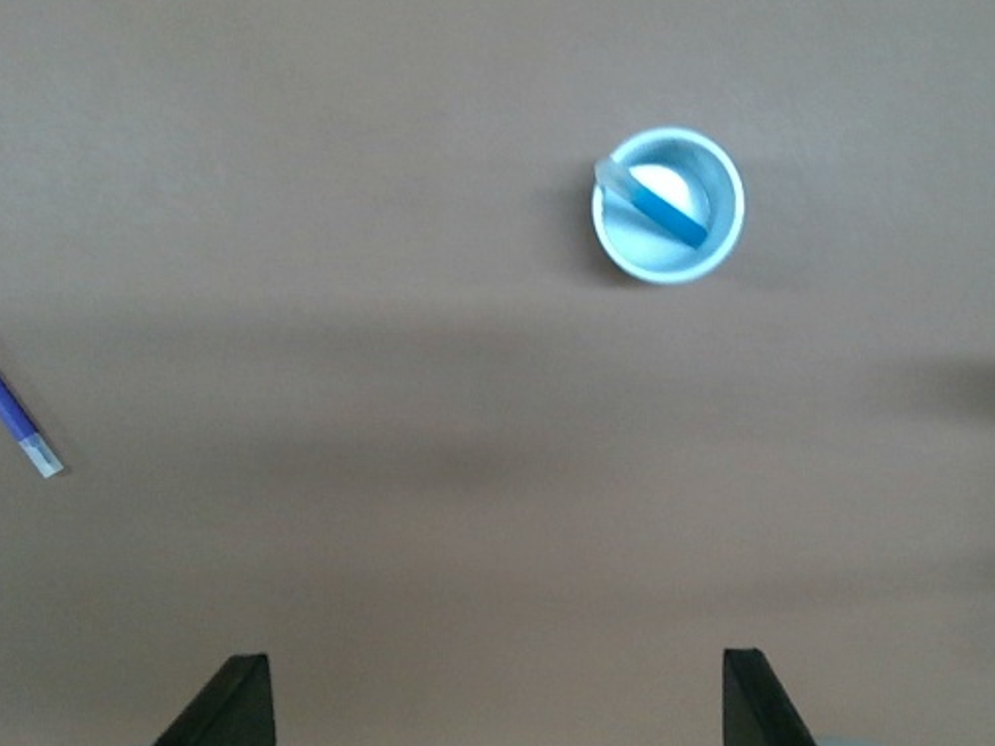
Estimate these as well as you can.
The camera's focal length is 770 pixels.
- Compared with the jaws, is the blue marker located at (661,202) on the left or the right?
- right
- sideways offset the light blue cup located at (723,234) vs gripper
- right 122 mm
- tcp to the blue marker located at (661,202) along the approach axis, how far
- approx. 358 mm
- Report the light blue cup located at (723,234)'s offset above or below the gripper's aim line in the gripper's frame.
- up 116 mm
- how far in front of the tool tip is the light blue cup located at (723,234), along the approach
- approx. 326 mm
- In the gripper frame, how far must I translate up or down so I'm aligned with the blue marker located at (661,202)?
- up 139 mm
